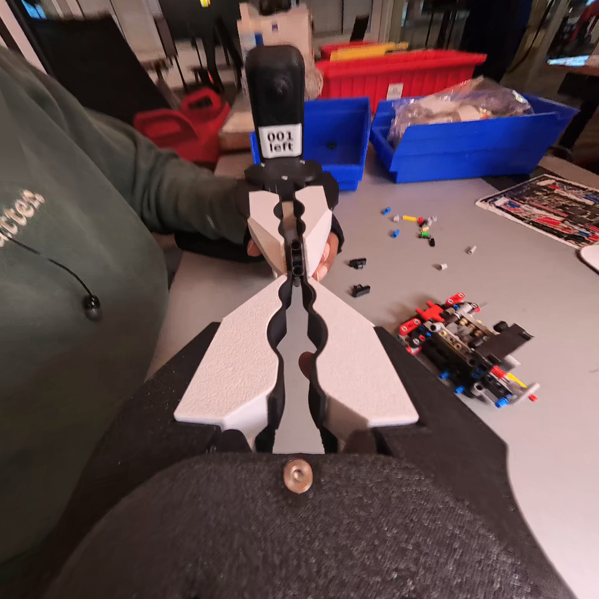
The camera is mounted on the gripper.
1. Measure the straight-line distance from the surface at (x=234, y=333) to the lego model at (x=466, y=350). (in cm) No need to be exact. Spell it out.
twenty-one centimetres
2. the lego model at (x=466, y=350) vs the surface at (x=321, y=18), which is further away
the surface at (x=321, y=18)
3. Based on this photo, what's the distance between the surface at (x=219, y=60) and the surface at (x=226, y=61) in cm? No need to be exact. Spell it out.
twelve centimetres
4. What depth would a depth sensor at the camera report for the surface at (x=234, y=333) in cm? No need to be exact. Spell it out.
nine centimetres
